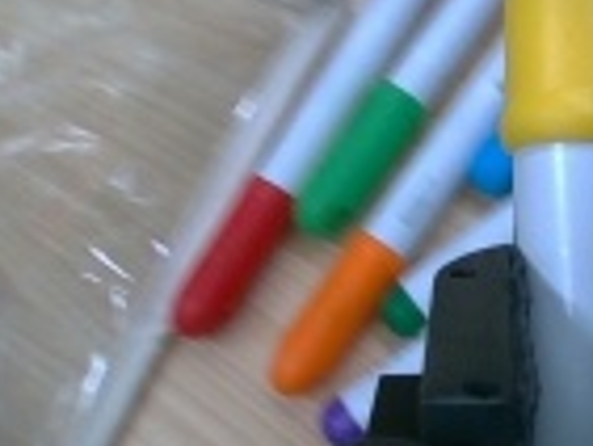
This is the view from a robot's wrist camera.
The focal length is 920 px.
Between the surface at (267, 342) and the yellow-capped white marker at (578, 86), how far is it?
[a] 92 mm [b] 172 mm [c] 27 mm [d] 50 mm
Answer:
b
What's the z-distance of the yellow-capped white marker at (578, 86) from the camera?
[a] 222 mm [b] 102 mm [c] 484 mm [d] 47 mm
Answer:
b
Distance from the surface at (548, 355) to the surface at (376, 111)?
[a] 271 mm [b] 165 mm [c] 444 mm
Answer:
b
